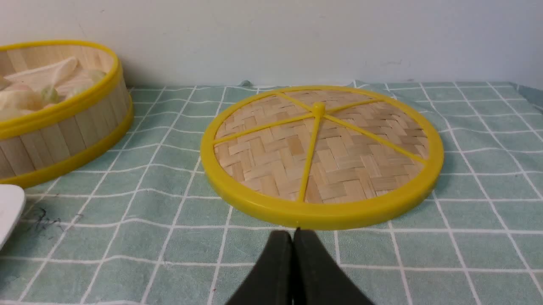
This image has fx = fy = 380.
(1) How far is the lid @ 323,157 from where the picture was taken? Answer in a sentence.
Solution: Along the camera's viewing axis, the lid @ 323,157 is 37.4 centimeters out.
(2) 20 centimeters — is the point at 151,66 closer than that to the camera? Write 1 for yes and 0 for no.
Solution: 0
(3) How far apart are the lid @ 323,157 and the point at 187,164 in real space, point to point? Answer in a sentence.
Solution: The lid @ 323,157 and the point at 187,164 are 15.0 centimeters apart.
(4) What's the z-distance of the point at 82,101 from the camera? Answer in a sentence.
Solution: From the viewpoint of this photo, the point at 82,101 is 40.5 centimeters away.
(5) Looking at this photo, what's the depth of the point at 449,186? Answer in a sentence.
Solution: From the viewpoint of this photo, the point at 449,186 is 37.4 centimeters away.
